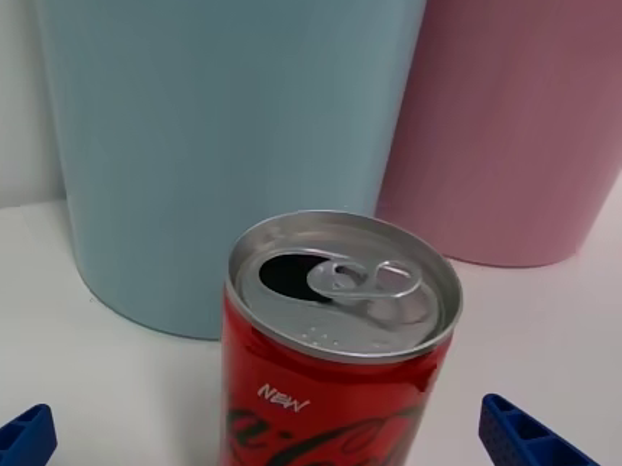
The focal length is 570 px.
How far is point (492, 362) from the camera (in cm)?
25.6
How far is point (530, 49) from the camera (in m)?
0.250
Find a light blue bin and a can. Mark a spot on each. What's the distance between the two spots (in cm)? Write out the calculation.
Light blue bin: pixel (210, 16), depth ≈ 17.4 cm
Can: pixel (331, 358), depth ≈ 10.7 cm
Offset across the image ≈ 9.7 cm
Depth offset = 17.4 - 10.7 = 6.7 cm
Straight-line distance = √(offset across the image² + depth offset²) = √(9.7² + 6.7²) = 11.8 cm
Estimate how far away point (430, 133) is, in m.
0.289
